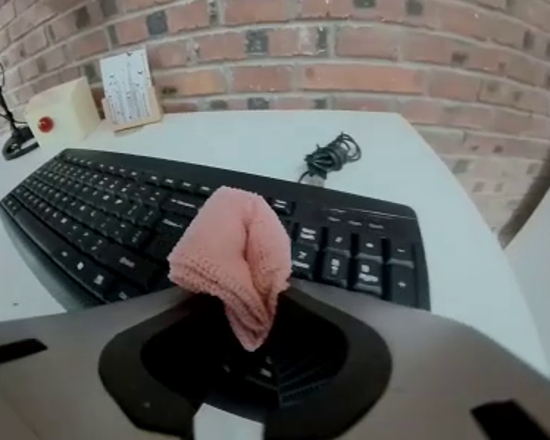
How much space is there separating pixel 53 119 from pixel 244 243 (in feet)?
1.472

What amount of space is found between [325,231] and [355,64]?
316 millimetres

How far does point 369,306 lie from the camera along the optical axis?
0.263 ft

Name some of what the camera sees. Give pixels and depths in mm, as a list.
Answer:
- black keyboard (124,205): 159 mm
- pink cloth (233,255): 95 mm

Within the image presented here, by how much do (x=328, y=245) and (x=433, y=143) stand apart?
422mm

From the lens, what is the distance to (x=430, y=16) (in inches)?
8.70

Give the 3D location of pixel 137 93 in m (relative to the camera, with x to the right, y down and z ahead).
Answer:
(-0.244, -0.214, 0.302)

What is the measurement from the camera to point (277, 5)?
233 mm

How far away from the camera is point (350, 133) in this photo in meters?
0.277

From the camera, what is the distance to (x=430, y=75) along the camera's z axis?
294 mm

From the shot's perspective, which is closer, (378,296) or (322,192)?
(378,296)

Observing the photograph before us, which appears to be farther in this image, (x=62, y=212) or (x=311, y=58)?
(x=311, y=58)

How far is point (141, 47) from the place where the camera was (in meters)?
0.279

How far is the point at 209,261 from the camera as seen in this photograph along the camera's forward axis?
88 mm

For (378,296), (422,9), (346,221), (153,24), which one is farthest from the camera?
(153,24)

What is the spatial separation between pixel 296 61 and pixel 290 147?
17.7 centimetres

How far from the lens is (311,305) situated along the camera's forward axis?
83 millimetres

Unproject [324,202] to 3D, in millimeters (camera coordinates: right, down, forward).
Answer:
(35, -12, 158)
